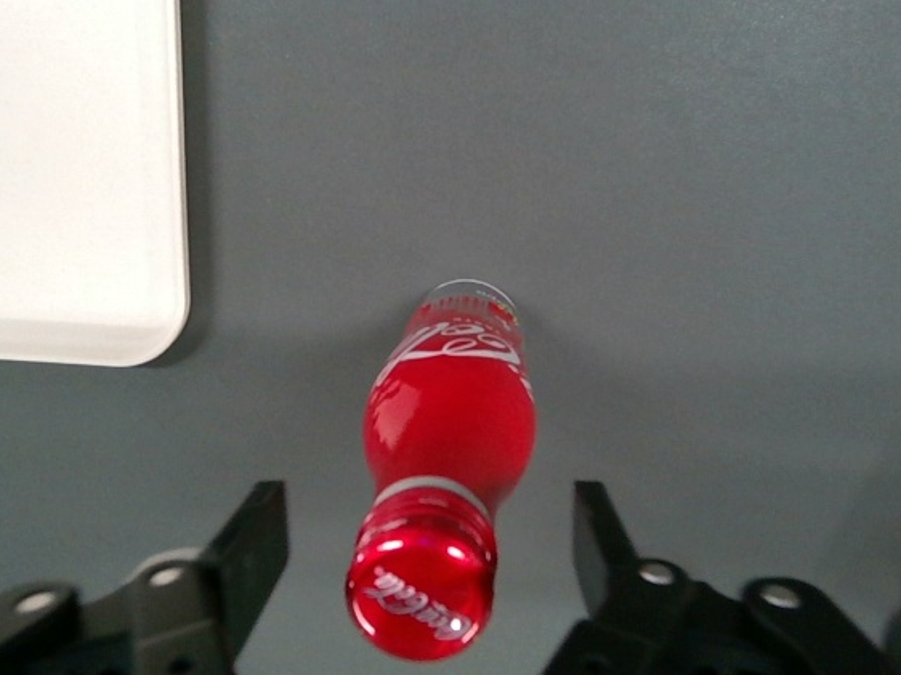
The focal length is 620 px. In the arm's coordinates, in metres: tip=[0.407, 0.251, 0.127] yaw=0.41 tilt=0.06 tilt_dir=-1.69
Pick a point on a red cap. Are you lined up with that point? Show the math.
Red cap: pixel (419, 577)
Going straight down, the gripper lands at: (422, 503)
Error right in the picture ≈ 0.003 m
Error up in the picture ≈ 0.005 m (measured in the arm's xy plane; from this camera angle, the point appears below the landing spot)
Picture right, in the arm's axes = (cos(yaw), sin(yaw)) = (cos(0.41), sin(0.41)) = (0.917, 0.399)
Picture up, in the arm's axes = (-sin(yaw), cos(yaw)) = (-0.399, 0.917)
Move = error right × picture right + error up × picture up = 0.003 × (0.917, 0.399) + 0.005 × (-0.399, 0.917) = (0.001, 0.006) m
Goal = tip + move = (0.407, 0.251) + (0.001, 0.006) = (0.408, 0.257) m
Distance to move = √(0.001² + 0.006²) = 0.006 m
Lined up (within 0.02 m)? 0.006 < 0.02, so yes
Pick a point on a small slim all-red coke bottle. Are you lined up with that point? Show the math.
Small slim all-red coke bottle: pixel (451, 411)
Going straight down, the gripper lands at: (422, 503)
Error right in the picture ≈ 0.007 m
Error up in the picture ≈ 0.020 m
Picture right, in the arm's axes = (cos(yaw), sin(yaw)) = (cos(0.41), sin(0.41)) = (0.917, 0.399)
Picture up, in the arm's axes = (-sin(yaw), cos(yaw)) = (-0.399, 0.917)
Move = error right × picture right + error up × picture up = 0.007 × (0.917, 0.399) + 0.020 × (-0.399, 0.917) = (-0.002, 0.021) m
Goal = tip + move = (0.407, 0.251) + (-0.002, 0.021) = (0.405, 0.272) m
Distance to move = √((-0.002)² + 0.021²) = 0.021 m
Lined up (within 0.02 m)? 0.021 ≥ 0.02, so no
